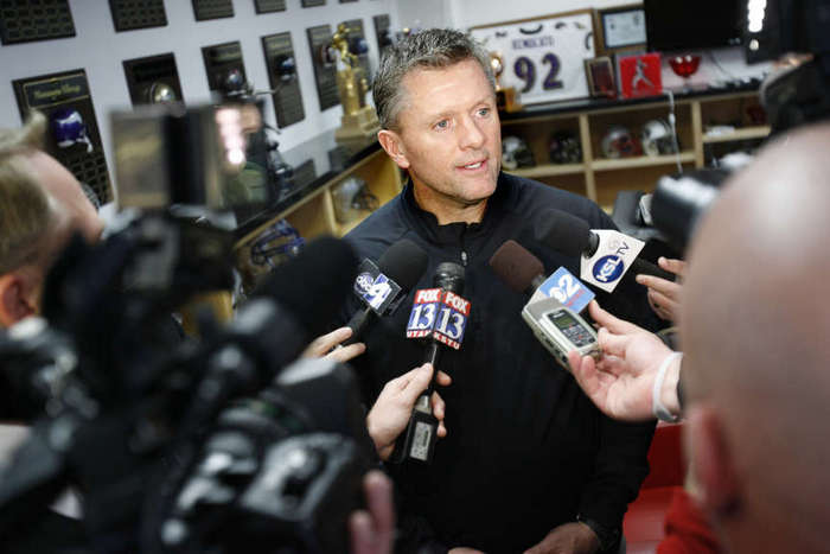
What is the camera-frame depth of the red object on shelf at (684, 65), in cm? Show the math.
Edges: (668, 62), (700, 62)
Physical span across the line of sight ≈ 22.2 cm
Span in pixels = 700 − 668 = 32 px
Focal length ≈ 710 px
Depth = focal length × physical span / span in pixels = 710 × 22.2 / 32 = 492.6 cm
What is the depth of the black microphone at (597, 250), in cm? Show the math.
Edges: (535, 228), (675, 284)
Physical span across the line of sight ≈ 31.0 cm
Span in pixels = √((675 − 535)² + (284 − 228)²) = 151 px
Depth = focal length × physical span / span in pixels = 710 × 31.0 / 151 = 145.8 cm
